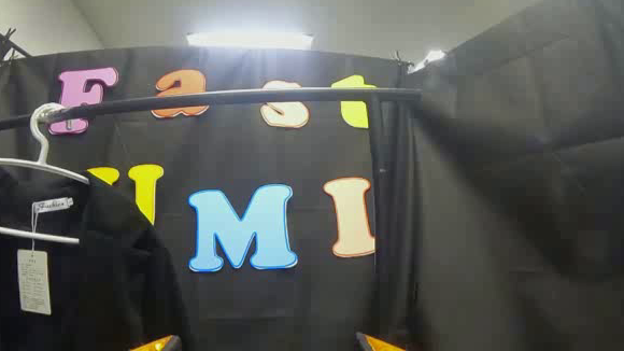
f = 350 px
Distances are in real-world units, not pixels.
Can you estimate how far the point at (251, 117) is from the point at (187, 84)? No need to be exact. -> About 31 centimeters apart.
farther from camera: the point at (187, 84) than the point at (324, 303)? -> yes
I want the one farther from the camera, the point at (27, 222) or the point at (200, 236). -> That would be the point at (200, 236).
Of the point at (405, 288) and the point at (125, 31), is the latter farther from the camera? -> yes
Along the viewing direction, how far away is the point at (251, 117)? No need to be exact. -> Maybe 121 centimeters.
